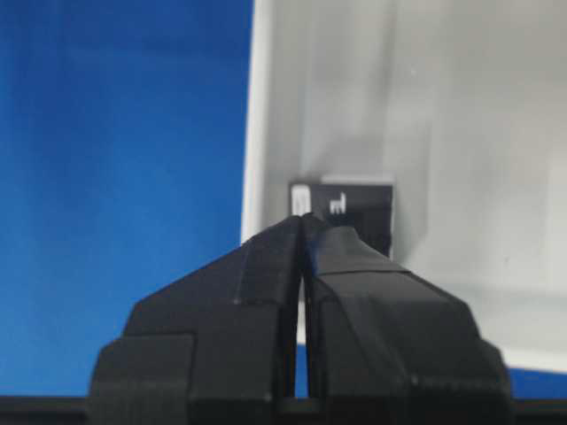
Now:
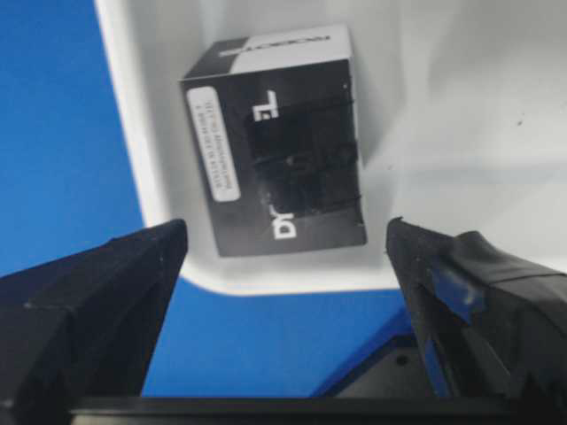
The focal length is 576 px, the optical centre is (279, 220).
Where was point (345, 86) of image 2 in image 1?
[388, 199]
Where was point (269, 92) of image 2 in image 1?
[342, 193]
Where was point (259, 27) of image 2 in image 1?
[337, 169]
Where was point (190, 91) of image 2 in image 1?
[293, 187]
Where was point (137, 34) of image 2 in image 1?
[262, 157]
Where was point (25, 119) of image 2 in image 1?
[168, 203]
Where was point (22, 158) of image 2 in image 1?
[157, 229]
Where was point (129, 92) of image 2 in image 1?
[250, 189]
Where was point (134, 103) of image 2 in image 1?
[251, 196]
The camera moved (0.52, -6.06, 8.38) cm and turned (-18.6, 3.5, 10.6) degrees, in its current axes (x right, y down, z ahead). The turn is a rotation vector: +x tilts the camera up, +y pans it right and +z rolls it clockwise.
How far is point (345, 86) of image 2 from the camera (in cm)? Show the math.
In image 1: (388, 199)
Lens distortion: small
Without the rotation = (388, 199) rotated by (18.6, -3.5, -10.6) degrees = (334, -14)
Parallax in y = -14 − 86 = -100 px
Pixels from centre = -14 − 220 = -234 px
Depth = (focal length × move down − pixels from centre × move ahead) ÷ parallax = (576 × (-6.06) − (-234) × 8.38) ÷ (-100) = (-3490.56 − (-1960.92)) ÷ (-100) = -1529.64 ÷ (-100) = 15.3 cm
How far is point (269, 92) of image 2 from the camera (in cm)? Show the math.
In image 1: (342, 193)
Lens distortion: small
Without the rotation = (342, 193) rotated by (18.6, -3.5, -10.6) degrees = (285, -12)
Parallax in y = -12 − 92 = -104 px
Pixels from centre = -12 − 220 = -232 px
Depth = (focal length × move down − pixels from centre × move ahead) ÷ parallax = (576 × (-6.06) − (-232) × 8.38) ÷ (-104) = (-3490.56 − (-1944.16)) ÷ (-104) = -1546.4 ÷ (-104) = 14.9 cm
